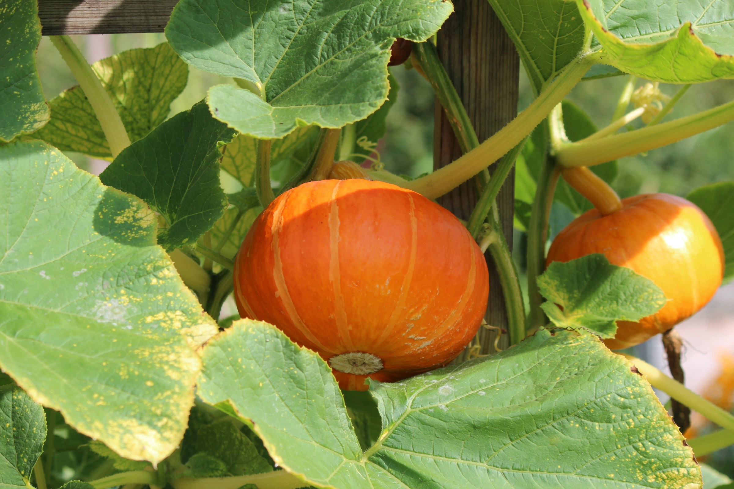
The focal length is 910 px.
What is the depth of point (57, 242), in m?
0.546
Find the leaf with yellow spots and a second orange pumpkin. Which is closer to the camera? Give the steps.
Leaf with yellow spots: pixel (127, 94), depth ≈ 77.4 cm
Second orange pumpkin: pixel (364, 278), depth ≈ 60.1 cm
Comparison: 60.1 < 77.4
Closer to the camera: second orange pumpkin
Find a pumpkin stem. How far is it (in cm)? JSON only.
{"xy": [593, 189], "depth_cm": 78.3}
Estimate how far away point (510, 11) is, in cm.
64.4
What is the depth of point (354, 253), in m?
0.599
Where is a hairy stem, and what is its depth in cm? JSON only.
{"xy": [540, 235], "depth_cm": 77.2}
